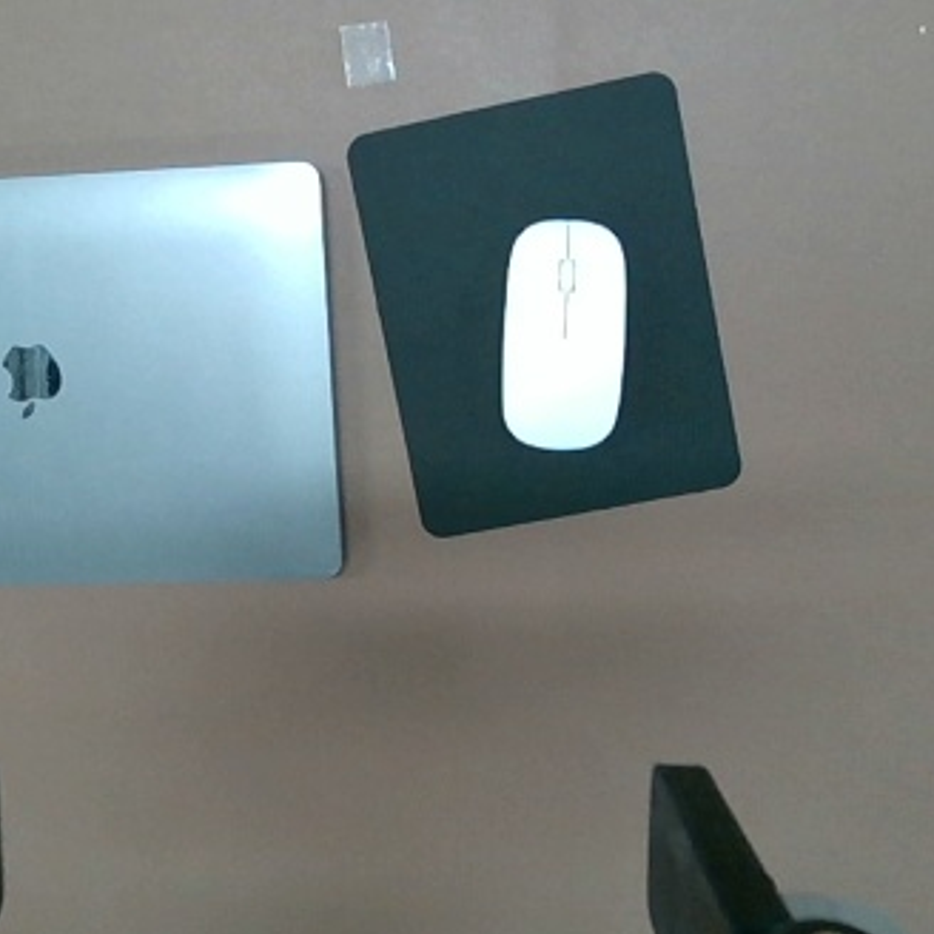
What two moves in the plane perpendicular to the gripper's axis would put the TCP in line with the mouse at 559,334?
9.1 centimetres right, 4.8 centimetres up
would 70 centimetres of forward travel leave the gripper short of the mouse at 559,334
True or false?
false
